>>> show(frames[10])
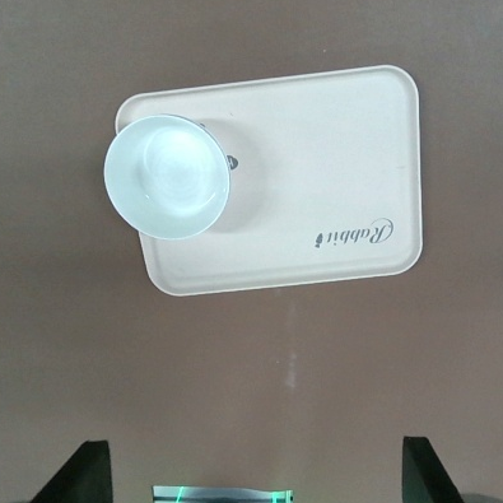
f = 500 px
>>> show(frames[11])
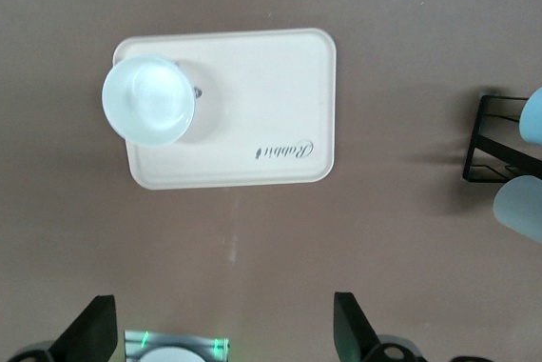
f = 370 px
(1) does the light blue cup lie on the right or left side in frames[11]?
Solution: left
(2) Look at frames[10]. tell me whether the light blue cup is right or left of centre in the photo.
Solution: left
